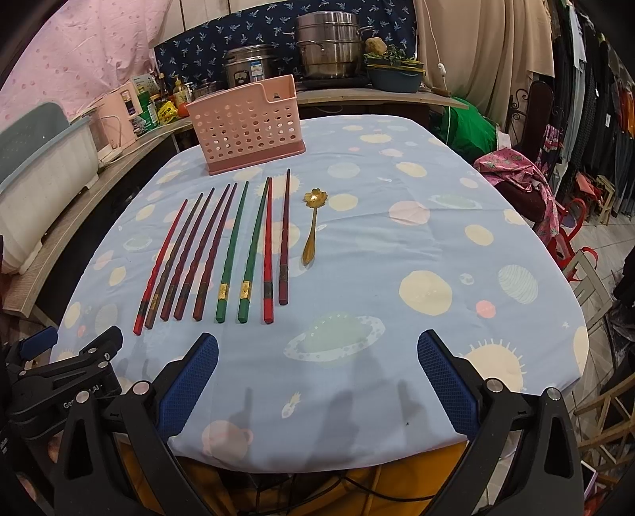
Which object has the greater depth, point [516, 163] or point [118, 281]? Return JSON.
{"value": "point [516, 163]"}
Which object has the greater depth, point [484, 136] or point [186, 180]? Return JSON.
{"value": "point [484, 136]"}
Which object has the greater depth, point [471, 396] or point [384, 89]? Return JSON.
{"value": "point [384, 89]"}
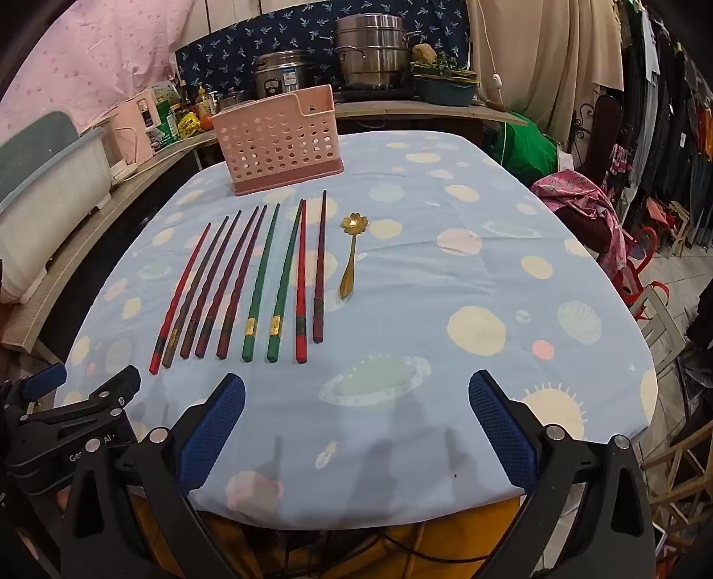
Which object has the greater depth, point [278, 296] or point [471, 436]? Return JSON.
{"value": "point [278, 296]"}
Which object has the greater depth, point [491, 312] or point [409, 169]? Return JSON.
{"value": "point [409, 169]"}
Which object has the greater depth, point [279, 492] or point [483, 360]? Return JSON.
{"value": "point [483, 360]"}
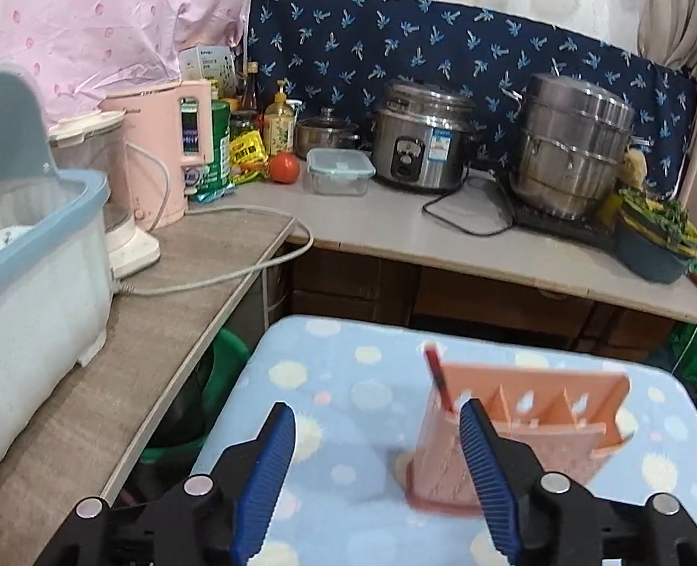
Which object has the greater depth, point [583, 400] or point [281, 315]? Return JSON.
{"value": "point [281, 315]"}
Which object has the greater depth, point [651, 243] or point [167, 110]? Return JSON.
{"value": "point [651, 243]"}
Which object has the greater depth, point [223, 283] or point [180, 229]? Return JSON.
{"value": "point [180, 229]"}
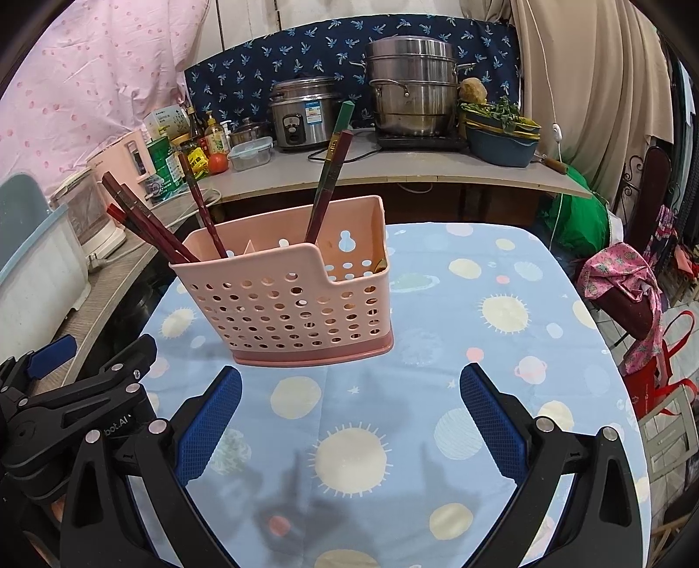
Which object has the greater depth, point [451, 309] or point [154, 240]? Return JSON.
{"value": "point [451, 309]"}
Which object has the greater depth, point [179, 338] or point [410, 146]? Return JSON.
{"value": "point [410, 146]"}
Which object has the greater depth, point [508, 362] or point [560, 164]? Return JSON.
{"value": "point [560, 164]"}
